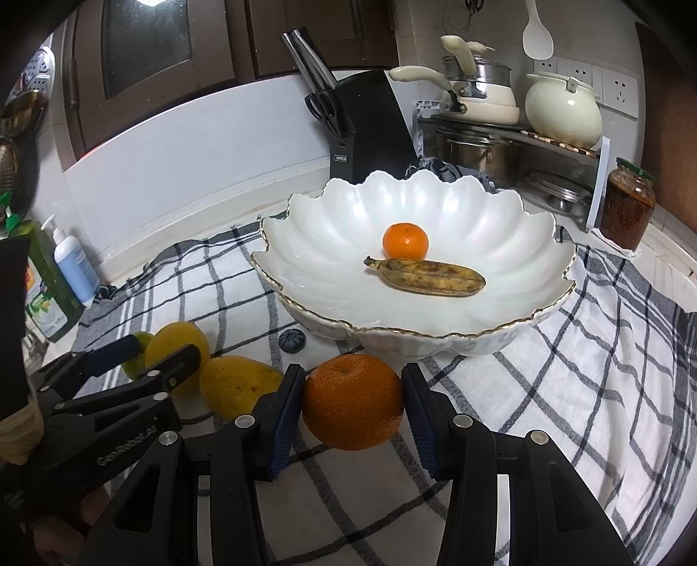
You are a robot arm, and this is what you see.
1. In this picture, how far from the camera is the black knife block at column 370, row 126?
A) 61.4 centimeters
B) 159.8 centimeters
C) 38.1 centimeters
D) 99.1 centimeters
C
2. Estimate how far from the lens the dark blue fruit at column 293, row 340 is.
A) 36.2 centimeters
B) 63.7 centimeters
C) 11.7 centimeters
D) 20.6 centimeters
D
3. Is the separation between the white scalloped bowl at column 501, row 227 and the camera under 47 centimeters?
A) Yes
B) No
A
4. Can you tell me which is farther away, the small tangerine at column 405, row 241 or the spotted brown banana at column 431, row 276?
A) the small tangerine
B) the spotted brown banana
A
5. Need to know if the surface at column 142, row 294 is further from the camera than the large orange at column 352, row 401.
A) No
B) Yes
B
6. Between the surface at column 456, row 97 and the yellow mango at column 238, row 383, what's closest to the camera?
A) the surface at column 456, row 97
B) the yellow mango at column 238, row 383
B
